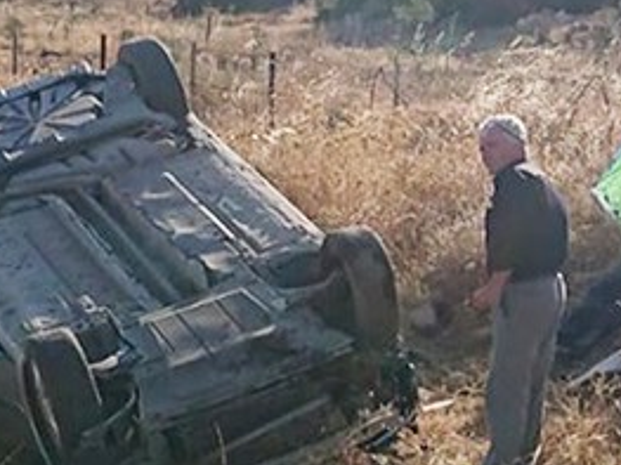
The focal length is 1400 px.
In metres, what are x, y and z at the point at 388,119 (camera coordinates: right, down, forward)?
(0.55, -0.80, 9.88)

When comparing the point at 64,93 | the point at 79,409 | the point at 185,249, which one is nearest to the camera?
the point at 79,409

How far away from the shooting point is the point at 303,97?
1076 centimetres

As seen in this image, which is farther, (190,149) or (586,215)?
(586,215)

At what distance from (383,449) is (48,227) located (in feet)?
5.76

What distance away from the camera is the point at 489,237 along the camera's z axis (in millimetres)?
5163

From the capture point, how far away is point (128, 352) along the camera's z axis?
523 cm

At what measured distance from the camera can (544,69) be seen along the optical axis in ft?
35.0

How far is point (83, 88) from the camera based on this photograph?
7.30 meters

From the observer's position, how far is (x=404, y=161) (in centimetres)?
889

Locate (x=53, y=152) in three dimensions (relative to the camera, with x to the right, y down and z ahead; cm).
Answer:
(-121, -38, 663)

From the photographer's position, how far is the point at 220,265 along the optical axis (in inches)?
226

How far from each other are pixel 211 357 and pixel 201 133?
1845mm

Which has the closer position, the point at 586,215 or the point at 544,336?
the point at 544,336

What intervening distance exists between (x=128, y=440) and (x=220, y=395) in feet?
1.21

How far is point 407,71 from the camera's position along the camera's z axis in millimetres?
14277

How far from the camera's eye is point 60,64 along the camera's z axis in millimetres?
14617

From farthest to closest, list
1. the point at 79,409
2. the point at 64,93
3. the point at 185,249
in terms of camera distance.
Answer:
the point at 64,93 → the point at 185,249 → the point at 79,409

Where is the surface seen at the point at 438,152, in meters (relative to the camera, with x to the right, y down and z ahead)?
(0.83, -0.52, 9.09)

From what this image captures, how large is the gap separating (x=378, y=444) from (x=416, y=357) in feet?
5.08

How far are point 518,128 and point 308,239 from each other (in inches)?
46.3

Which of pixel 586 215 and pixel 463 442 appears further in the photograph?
pixel 586 215

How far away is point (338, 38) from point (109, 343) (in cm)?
1893
